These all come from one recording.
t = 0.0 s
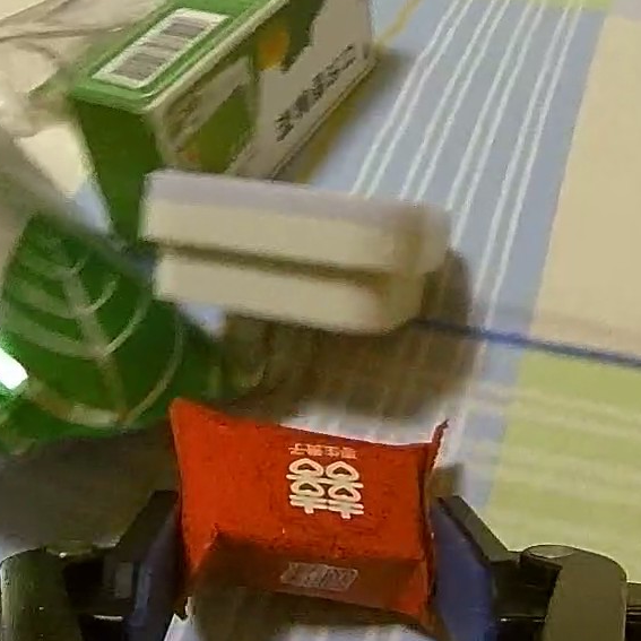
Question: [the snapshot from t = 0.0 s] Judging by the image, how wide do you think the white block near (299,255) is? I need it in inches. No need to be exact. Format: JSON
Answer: {"answer_in": 1}

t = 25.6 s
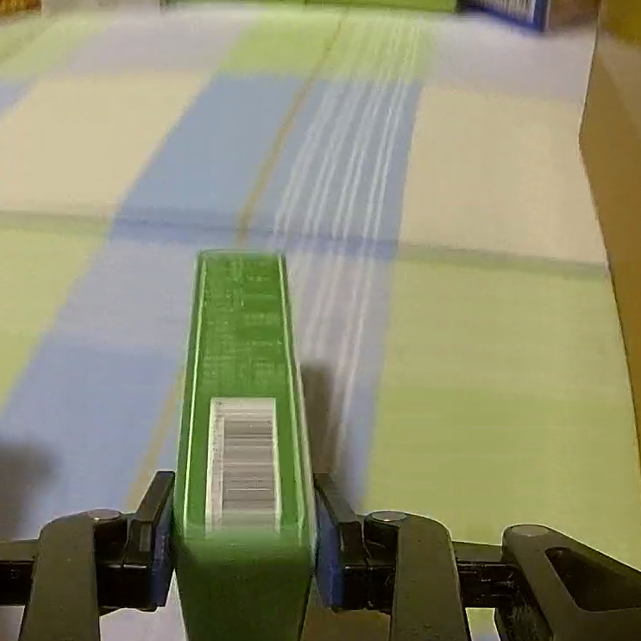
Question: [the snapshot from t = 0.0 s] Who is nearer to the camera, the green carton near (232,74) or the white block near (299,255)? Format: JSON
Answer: {"answer": "white block"}

